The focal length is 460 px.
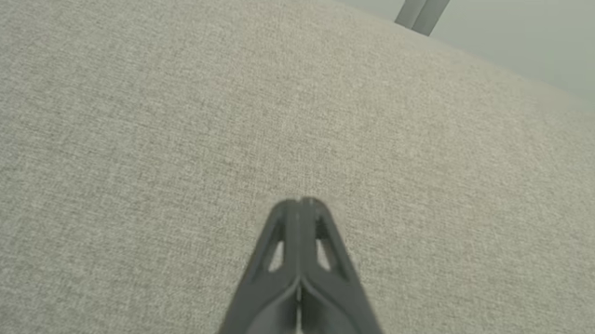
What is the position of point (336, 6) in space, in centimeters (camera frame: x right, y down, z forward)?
(3.7, -14.8, 41.9)

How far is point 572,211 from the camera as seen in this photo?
0.280 m

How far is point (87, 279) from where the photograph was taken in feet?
0.504

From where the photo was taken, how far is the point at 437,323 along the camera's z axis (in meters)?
0.190

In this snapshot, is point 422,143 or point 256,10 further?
point 256,10

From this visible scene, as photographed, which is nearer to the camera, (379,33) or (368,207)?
(368,207)

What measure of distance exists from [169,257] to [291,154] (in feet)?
0.281

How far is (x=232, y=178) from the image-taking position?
0.205m

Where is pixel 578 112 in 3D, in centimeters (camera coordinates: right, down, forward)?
(26.8, -5.3, 43.1)

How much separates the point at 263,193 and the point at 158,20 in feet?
0.474

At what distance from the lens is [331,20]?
0.377 meters

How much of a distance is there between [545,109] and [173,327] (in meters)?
0.372

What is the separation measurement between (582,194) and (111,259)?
0.964 feet

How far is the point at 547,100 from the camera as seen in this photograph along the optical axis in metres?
0.421

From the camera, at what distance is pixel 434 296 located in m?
0.198

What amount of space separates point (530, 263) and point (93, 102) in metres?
0.232

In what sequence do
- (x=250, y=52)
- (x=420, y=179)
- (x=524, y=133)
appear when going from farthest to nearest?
1. (x=524, y=133)
2. (x=250, y=52)
3. (x=420, y=179)

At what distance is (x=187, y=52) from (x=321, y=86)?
84 millimetres

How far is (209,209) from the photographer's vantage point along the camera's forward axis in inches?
7.45

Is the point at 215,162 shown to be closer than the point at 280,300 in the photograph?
No

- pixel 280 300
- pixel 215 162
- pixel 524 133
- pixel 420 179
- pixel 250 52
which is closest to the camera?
pixel 280 300

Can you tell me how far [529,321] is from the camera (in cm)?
20.7

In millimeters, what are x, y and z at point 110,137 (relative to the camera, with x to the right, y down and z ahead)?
(-82, -14, 198)
